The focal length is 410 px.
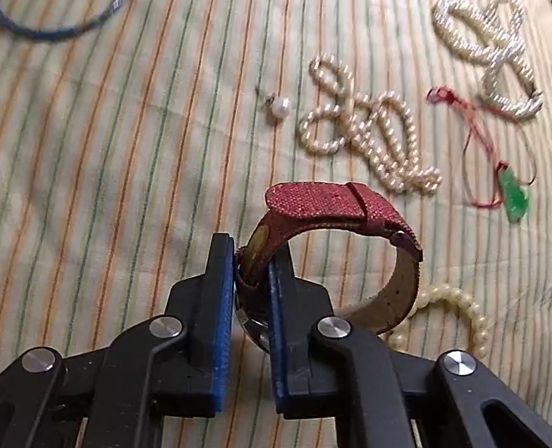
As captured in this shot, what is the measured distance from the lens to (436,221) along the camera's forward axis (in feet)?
0.611

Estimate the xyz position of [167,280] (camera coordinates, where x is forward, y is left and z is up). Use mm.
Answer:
(147, 39, -22)

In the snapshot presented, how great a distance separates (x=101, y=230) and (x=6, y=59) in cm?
8.3

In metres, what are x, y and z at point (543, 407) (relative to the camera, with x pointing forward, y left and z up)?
(0.196, -0.163, -0.122)

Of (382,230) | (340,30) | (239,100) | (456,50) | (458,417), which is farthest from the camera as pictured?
(456,50)

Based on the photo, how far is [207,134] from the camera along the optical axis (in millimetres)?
157

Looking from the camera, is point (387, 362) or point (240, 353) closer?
point (387, 362)

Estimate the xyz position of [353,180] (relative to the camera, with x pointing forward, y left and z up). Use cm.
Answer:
(17.6, -3.4, 1.8)

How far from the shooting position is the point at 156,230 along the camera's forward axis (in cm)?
14.7

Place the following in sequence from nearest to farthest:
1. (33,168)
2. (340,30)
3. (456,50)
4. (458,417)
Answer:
1. (458,417)
2. (33,168)
3. (340,30)
4. (456,50)

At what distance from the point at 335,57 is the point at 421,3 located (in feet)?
0.274

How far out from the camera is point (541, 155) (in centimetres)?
22.0

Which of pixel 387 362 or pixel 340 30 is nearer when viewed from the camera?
pixel 387 362

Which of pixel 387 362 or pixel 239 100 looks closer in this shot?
pixel 387 362

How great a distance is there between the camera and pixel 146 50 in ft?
0.500

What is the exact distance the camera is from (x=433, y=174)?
186mm

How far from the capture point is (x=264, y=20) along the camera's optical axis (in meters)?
0.173

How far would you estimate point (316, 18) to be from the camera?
18.4cm

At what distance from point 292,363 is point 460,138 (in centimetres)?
17.0

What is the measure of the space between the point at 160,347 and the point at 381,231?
0.216 ft

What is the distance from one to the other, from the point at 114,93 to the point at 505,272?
21.0 cm

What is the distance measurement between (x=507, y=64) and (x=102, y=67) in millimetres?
245

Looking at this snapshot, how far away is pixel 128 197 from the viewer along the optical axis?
14.5 centimetres
